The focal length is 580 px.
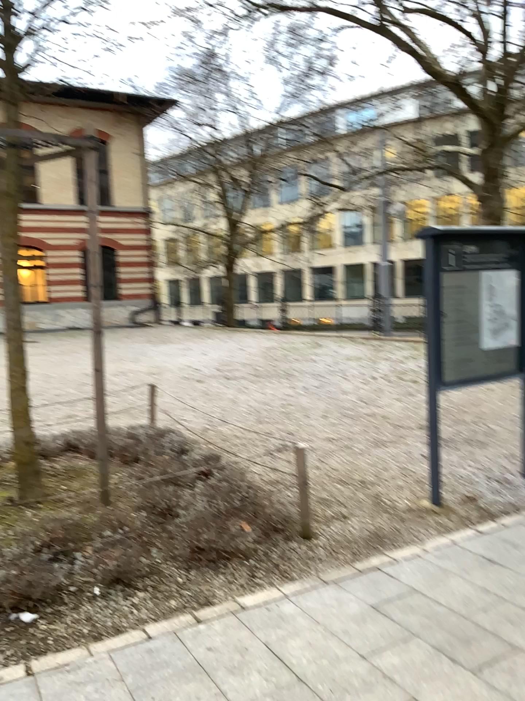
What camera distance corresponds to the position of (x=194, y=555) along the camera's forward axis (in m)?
3.37

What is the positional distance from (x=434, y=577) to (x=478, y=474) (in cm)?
184

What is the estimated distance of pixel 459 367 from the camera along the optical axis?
4211 mm

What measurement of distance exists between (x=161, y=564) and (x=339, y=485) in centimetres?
189

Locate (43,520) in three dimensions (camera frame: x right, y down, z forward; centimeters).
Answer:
(-129, 105, 344)

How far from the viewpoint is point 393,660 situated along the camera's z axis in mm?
2369

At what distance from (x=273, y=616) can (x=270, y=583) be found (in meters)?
0.35

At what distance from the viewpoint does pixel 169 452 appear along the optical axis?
4.72m

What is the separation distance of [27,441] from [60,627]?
171 cm

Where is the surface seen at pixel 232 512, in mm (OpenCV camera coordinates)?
(-190, 1111, 3811)

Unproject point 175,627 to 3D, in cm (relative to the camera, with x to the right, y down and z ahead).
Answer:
(-40, 130, 266)

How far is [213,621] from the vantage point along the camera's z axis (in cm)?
270

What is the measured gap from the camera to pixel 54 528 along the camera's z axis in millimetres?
3395

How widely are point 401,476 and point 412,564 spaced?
60.6 inches

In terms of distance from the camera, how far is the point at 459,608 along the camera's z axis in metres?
2.76

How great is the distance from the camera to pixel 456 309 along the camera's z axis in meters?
4.19

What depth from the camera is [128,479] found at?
4.15 m
